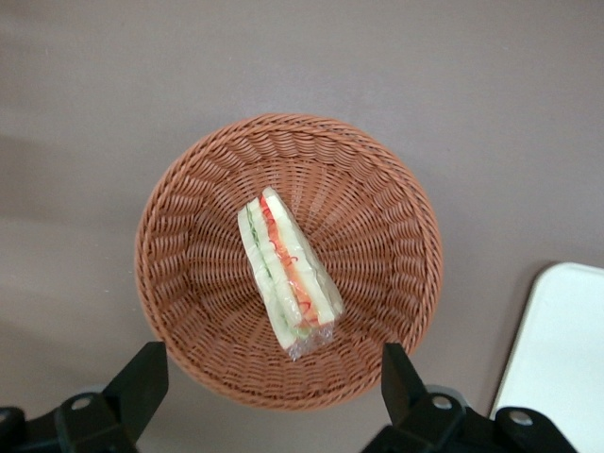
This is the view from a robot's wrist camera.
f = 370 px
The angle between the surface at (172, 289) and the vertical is 32°.
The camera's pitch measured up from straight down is 9°.
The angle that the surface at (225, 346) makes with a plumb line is 34°.
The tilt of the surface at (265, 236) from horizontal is 50°.
